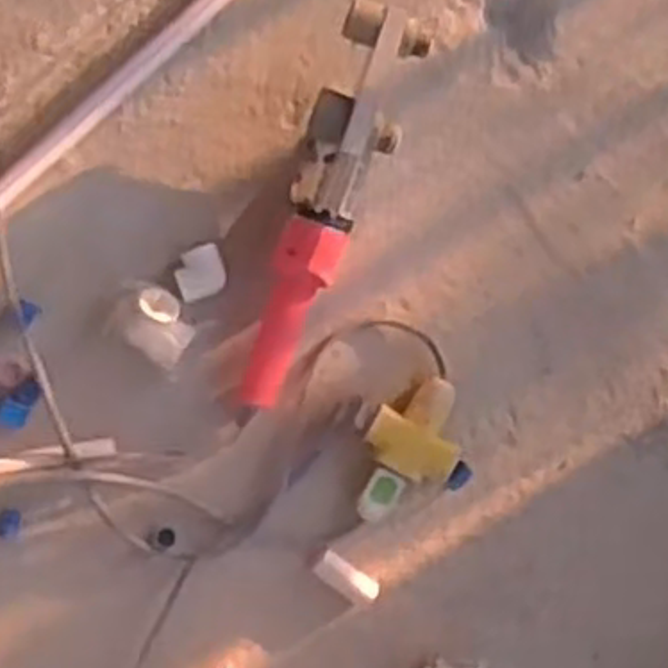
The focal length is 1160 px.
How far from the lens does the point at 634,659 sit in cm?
108.4

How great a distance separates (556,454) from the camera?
1063mm

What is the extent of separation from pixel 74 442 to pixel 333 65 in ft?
1.300

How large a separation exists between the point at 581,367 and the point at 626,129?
8.71 inches

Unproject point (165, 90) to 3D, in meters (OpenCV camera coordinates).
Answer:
(-0.144, -0.206, 1.001)

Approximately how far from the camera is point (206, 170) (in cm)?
101.4

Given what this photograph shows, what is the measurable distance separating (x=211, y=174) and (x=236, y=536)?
12.43 inches

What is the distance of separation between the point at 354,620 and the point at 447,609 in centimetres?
8.8

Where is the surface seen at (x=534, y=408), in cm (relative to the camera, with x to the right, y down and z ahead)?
(18.4, 6.8, 106.5)

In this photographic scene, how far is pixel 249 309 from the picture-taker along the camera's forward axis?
1.014 meters

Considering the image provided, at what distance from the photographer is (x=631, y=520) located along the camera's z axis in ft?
3.547

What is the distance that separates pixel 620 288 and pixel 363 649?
0.405 m

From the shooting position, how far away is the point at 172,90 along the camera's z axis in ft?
3.288

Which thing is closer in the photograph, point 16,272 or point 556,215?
point 16,272

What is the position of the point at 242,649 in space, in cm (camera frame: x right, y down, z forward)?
(-8.2, 28.0, 101.6)

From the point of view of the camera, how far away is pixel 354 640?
40.81 inches

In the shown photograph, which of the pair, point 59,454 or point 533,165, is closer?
point 59,454

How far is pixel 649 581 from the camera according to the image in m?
1.085

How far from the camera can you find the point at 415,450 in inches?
39.97

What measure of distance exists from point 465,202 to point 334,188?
0.507 ft

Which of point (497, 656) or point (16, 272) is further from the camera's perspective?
point (497, 656)
